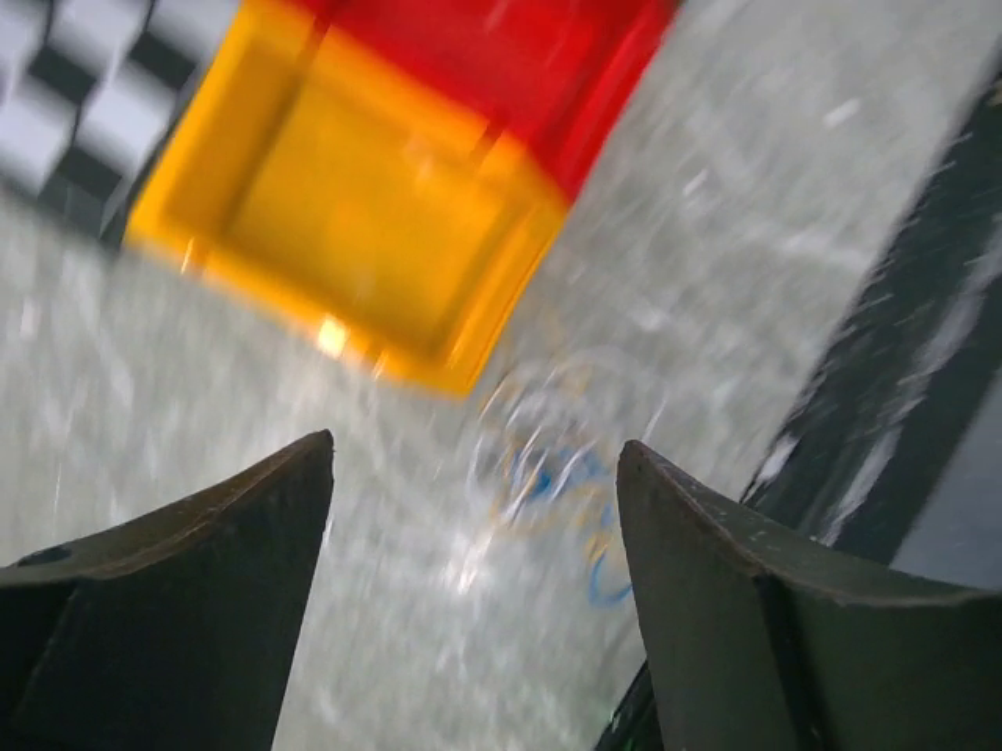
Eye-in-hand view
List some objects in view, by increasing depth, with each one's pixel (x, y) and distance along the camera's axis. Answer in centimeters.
black and white checkerboard: [91, 91], 31.6 cm
yellow plastic bin: [309, 177], 35.1 cm
red plastic bin: [556, 75], 35.9 cm

